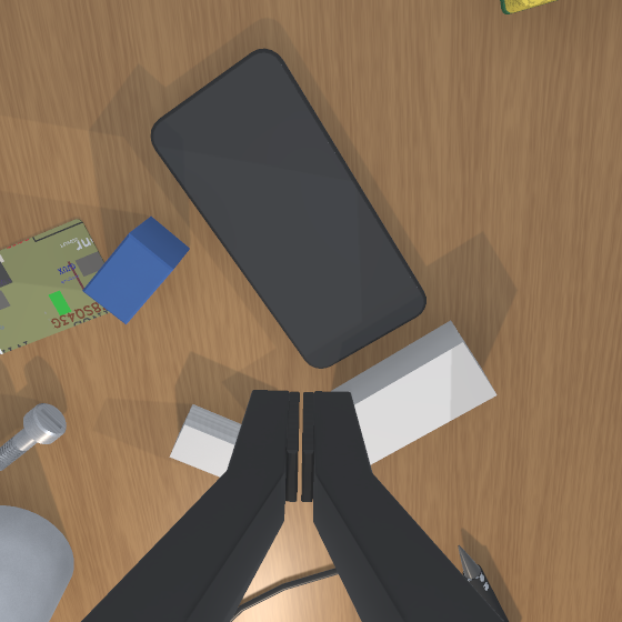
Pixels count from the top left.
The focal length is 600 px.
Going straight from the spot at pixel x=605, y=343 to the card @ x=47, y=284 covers 12.5 inches.
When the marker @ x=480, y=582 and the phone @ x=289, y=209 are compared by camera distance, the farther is the marker.
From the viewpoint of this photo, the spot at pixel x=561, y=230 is 12.5 inches away.
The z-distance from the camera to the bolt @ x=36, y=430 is 13.4 inches.
